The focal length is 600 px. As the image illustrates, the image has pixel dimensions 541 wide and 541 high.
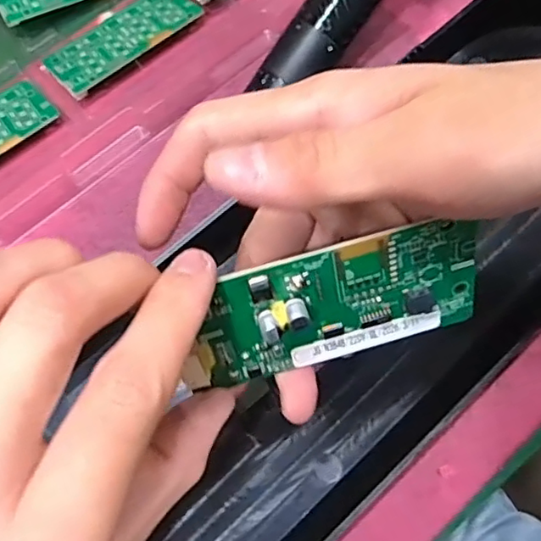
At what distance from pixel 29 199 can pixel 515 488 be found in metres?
1.080

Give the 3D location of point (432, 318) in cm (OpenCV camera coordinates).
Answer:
(5.3, 1.5, 19.7)

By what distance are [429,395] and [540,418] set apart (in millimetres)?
52

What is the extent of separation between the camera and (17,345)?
12.2 centimetres

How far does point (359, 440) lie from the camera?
28.7 centimetres

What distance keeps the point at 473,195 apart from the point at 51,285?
0.100 m

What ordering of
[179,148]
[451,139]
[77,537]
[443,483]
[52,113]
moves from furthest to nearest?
[52,113] > [443,483] > [179,148] > [451,139] > [77,537]

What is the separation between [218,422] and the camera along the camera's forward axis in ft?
0.599

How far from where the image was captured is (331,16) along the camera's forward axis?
305mm

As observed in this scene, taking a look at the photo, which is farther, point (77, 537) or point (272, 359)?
point (272, 359)

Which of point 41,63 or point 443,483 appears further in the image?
point 41,63

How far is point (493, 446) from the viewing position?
0.287 m

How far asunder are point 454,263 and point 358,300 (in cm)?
3.1

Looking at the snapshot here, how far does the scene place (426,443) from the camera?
11.35 inches

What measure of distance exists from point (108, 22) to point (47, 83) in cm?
5.7

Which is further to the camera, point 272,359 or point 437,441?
point 437,441

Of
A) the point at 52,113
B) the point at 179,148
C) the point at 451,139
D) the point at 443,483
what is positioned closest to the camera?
the point at 451,139

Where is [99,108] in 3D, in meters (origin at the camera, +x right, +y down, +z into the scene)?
(-0.100, -0.094, 0.339)

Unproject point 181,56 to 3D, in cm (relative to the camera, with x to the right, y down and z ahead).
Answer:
(-5.4, -12.9, 35.1)

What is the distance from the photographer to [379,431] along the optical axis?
28.8cm

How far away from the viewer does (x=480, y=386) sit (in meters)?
0.297

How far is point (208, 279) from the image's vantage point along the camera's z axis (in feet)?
0.525

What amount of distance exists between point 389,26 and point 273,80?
101 millimetres
